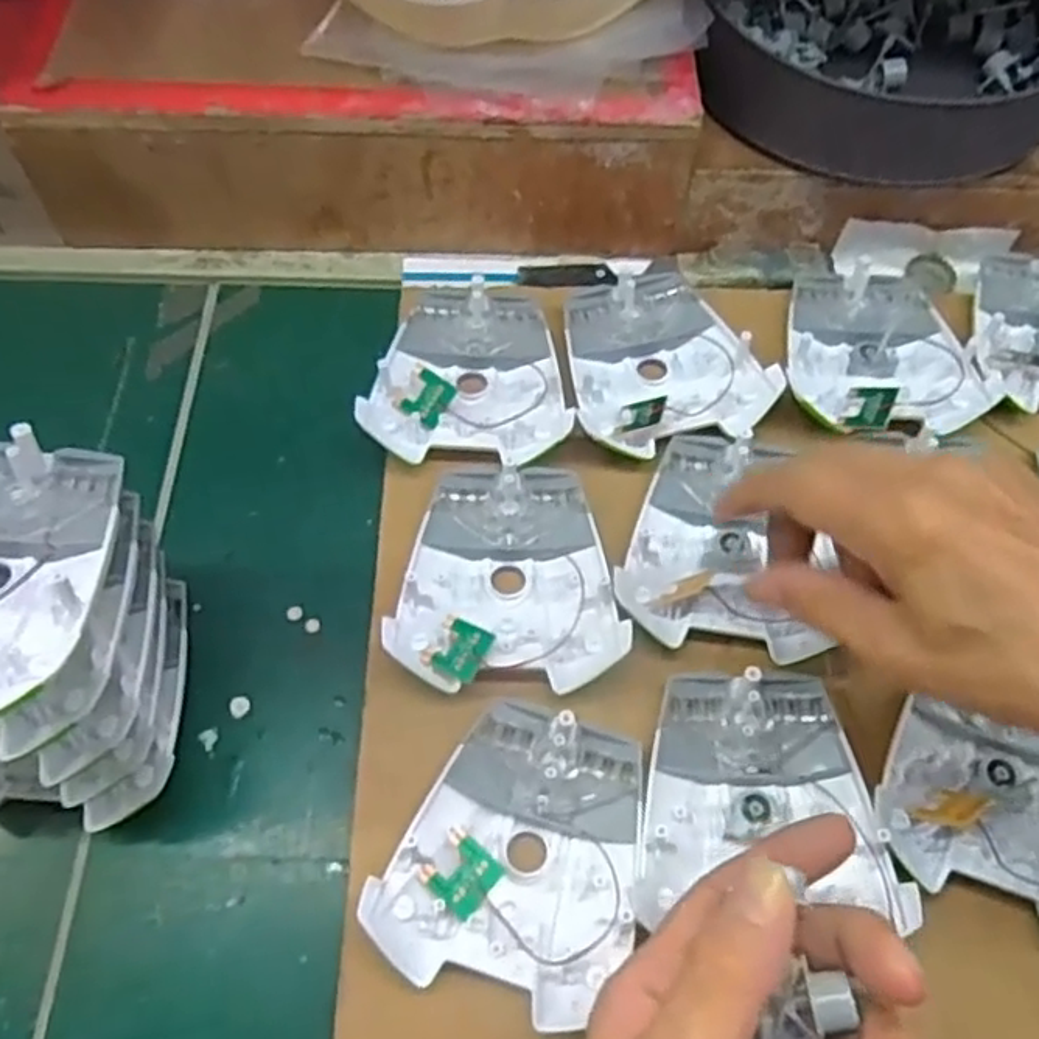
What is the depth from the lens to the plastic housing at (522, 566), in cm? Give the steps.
Opposite edges: (380, 624), (632, 624)
True size across the view ≈ 11.4 cm
Apparent size = 632 − 380 = 252 px
Focal length ≈ 910 px
Depth = focal length × true size / apparent size = 910 × 11.4 / 252 = 41.2 cm
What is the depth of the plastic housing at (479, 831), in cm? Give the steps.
Opposite edges: (550, 711), (419, 989)
True size across the view ≈ 11.9 cm
Apparent size = √((550 − 419)² + (989 − 711)²) = 307 px
Depth = focal length × true size / apparent size = 910 × 11.9 / 307 = 35.3 cm
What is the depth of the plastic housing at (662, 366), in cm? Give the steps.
Opposite edges: (568, 365), (781, 366)
True size across the view ≈ 10.9 cm
Apparent size = √((781 − 568)² + (366 − 365)²) = 213 px
Depth = focal length × true size / apparent size = 910 × 10.9 / 213 = 46.6 cm
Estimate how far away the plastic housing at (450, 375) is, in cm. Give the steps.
Opposite edges: (354, 410), (573, 410)
True size across the view ≈ 11.3 cm
Apparent size = 573 − 354 = 219 px
Depth = focal length × true size / apparent size = 910 × 11.3 / 219 = 47.0 cm
